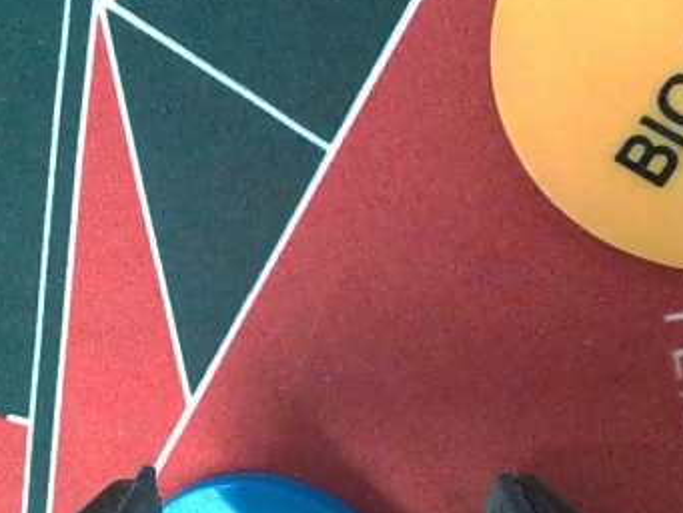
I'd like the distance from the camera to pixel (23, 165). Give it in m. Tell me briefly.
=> Looking through the camera, pixel (23, 165) is about 0.119 metres away.
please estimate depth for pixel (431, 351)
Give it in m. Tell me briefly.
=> The distance between the lens and pixel (431, 351) is 0.098 metres.
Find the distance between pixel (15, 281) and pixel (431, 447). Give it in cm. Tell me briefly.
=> Straight-line distance, pixel (15, 281) to pixel (431, 447): 7.0 centimetres.
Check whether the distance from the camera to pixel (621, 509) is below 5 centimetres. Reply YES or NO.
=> NO
